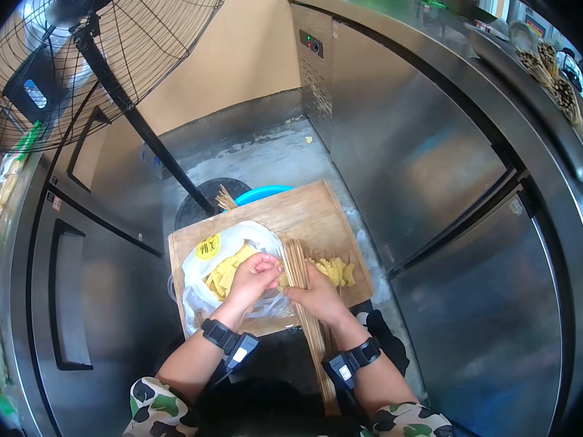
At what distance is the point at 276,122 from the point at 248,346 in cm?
113.9

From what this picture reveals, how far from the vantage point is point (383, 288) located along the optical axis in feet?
2.733

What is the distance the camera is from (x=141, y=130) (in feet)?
1.532

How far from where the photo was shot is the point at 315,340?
0.343 metres

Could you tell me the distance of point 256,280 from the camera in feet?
1.207

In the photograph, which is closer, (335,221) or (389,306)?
(335,221)

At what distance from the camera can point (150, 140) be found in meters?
0.514

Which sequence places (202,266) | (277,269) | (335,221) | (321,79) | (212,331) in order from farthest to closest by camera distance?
(321,79)
(335,221)
(202,266)
(277,269)
(212,331)

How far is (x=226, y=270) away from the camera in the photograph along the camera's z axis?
0.493m

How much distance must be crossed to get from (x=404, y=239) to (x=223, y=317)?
0.481 m

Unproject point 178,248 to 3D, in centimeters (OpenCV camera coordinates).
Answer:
(-31.7, 8.5, 57.1)

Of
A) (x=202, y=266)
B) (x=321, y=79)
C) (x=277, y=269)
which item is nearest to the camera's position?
(x=277, y=269)

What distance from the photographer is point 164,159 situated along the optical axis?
593 mm

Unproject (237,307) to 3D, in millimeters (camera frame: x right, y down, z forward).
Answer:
(-85, 142, 331)

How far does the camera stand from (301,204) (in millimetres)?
591

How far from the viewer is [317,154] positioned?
3.739ft

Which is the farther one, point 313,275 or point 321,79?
point 321,79

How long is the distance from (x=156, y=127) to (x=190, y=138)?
23.6 cm

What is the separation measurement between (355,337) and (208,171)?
3.638ft

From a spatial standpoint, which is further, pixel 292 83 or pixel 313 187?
pixel 292 83

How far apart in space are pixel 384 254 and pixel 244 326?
501mm

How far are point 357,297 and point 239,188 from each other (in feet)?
2.452

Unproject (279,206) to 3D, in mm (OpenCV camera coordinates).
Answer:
(-30, -32, 592)
